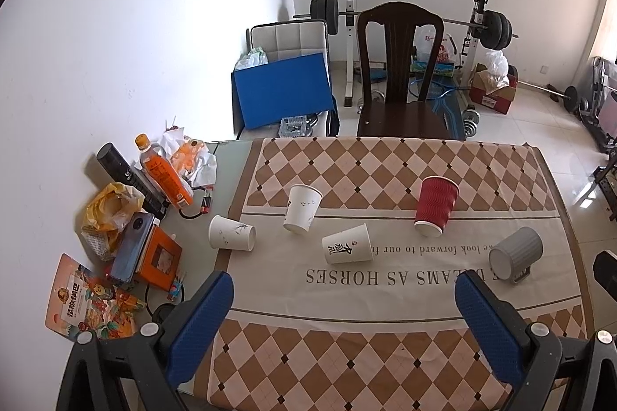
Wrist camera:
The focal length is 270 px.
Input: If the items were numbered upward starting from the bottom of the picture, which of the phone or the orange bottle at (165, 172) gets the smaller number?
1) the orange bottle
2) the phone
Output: 2) the phone
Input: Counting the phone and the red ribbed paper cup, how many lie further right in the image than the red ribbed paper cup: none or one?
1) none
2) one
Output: 1) none
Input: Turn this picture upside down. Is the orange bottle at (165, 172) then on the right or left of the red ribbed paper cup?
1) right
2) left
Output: 1) right
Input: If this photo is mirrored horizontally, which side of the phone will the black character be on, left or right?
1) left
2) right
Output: 1) left
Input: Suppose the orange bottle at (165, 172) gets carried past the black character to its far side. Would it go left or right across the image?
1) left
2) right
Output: 2) right
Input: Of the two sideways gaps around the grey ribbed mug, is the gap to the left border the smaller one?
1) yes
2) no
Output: 2) no
